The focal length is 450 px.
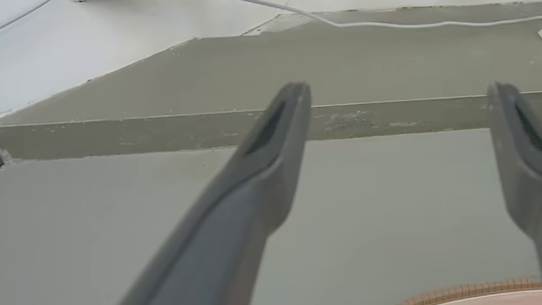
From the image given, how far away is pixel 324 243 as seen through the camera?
25.55 inches

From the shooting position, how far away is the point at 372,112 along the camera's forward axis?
737 mm

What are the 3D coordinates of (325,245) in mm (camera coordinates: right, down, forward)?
(77, 126, 646)

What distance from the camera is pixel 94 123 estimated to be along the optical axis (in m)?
0.81

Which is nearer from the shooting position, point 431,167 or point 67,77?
point 431,167

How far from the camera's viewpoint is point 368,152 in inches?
29.44

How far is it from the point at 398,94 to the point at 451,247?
26.5 centimetres

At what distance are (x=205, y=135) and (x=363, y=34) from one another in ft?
1.20

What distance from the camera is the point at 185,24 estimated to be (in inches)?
37.28

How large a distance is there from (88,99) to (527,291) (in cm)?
74.9

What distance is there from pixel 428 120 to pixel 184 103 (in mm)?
414

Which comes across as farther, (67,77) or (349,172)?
(67,77)

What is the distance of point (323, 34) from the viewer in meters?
0.91

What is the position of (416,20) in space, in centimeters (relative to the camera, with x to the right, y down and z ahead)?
(30.5, -28.0, 90.0)

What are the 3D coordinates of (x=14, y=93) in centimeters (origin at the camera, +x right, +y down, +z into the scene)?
(-41.4, -10.3, 83.9)

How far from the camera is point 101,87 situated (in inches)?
34.68

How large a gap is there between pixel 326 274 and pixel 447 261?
159mm

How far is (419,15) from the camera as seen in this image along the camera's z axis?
36.09 inches

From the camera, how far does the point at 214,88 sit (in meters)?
0.83

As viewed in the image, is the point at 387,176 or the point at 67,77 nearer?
the point at 387,176

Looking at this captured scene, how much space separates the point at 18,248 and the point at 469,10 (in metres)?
0.91
